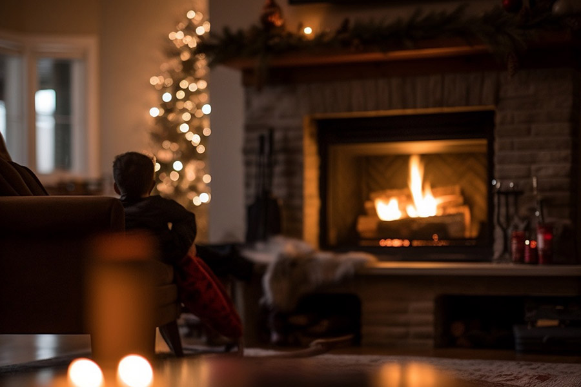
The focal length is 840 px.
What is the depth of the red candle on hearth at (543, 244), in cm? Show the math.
Endpoints: (544, 223), (544, 264)
Real size ≈ 18.7 cm
Size in the image = 264 − 223 = 41 px
Distance = focal length × real size / size in the image = 840 × 18.7 / 41 = 383.1 cm
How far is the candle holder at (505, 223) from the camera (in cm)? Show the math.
Endpoints: (509, 182), (503, 258)
Real size ≈ 37.2 cm
Size in the image = √((509 − 503)² + (258 − 182)²) = 76 px
Distance = focal length × real size / size in the image = 840 × 37.2 / 76 = 411.2 cm
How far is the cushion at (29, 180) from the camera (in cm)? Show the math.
Endpoints: (10, 162), (48, 194)
Real size ≈ 19.0 cm
Size in the image = √((48 − 10)² + (194 − 162)²) = 50 px
Distance = focal length × real size / size in the image = 840 × 19.0 / 50 = 319.2 cm
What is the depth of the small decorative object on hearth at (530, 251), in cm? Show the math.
Endpoints: (531, 239), (531, 264)
Real size ≈ 11.4 cm
Size in the image = 264 − 239 = 25 px
Distance = focal length × real size / size in the image = 840 × 11.4 / 25 = 383.0 cm
